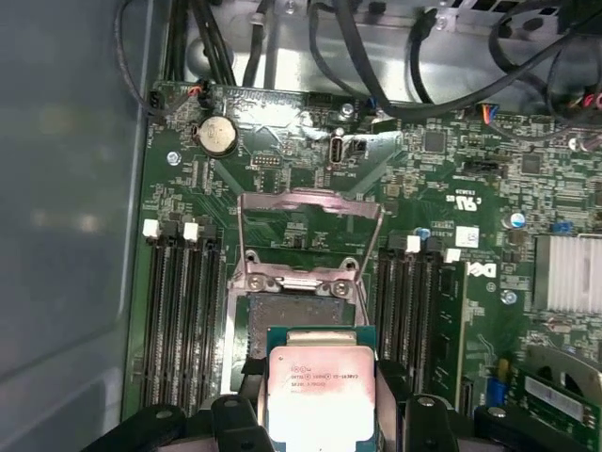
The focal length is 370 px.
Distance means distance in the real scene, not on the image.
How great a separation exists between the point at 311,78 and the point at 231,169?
0.08m

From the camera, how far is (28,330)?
0.13 metres

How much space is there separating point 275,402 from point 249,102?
15.6 centimetres

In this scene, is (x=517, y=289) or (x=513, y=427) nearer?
(x=513, y=427)

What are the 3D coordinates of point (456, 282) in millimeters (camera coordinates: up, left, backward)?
(-25, -78, -185)

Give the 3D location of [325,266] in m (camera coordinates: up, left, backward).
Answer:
(-0.020, -0.015, -0.210)

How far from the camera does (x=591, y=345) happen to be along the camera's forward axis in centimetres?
21.4

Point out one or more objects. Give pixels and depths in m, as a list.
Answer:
- cpu (321, 391): 0.150 m
- socket (293, 315): 0.204 m

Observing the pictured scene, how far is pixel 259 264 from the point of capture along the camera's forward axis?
20.7 cm

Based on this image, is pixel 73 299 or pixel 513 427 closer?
pixel 513 427

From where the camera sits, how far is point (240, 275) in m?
0.20

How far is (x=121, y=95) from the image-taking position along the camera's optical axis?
7.06 inches

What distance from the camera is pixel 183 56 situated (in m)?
0.23

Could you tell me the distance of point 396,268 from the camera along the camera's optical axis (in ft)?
0.68

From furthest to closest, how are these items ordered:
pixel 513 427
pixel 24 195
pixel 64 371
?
pixel 64 371, pixel 24 195, pixel 513 427

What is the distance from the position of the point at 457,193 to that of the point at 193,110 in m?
0.16

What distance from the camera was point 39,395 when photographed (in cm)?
13.5
